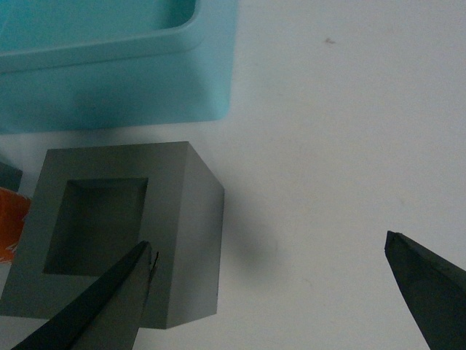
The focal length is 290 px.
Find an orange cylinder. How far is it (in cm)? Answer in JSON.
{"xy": [15, 205], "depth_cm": 17.8}
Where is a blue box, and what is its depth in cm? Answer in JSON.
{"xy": [86, 63], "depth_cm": 17.5}
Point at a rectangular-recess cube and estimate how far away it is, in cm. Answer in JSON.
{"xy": [104, 200], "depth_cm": 16.2}
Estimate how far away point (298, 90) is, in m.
0.25
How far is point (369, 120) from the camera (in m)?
0.23
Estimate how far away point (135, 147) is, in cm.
15.9
